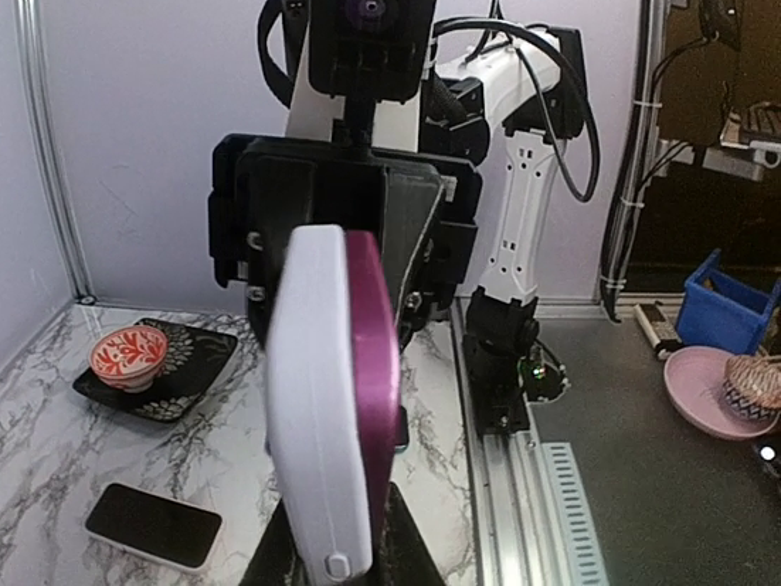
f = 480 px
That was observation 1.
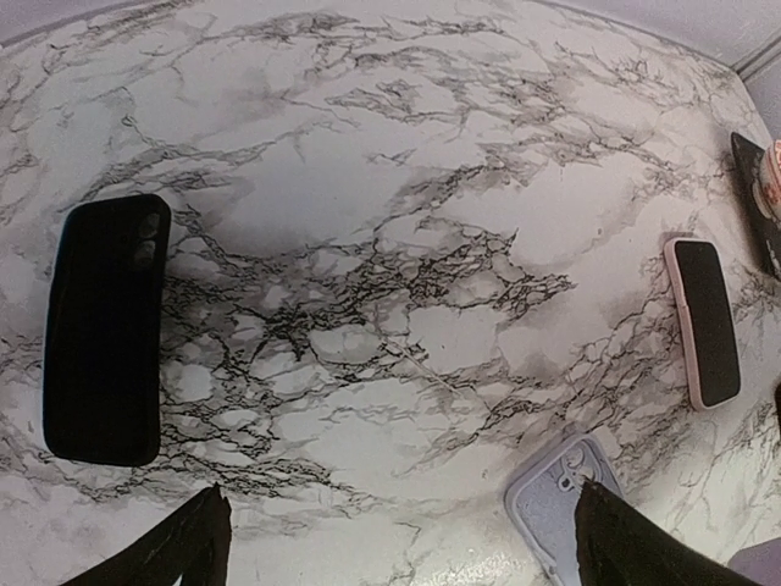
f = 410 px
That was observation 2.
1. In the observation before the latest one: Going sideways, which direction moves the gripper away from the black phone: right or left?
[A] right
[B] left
A
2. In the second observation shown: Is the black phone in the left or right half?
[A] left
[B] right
A
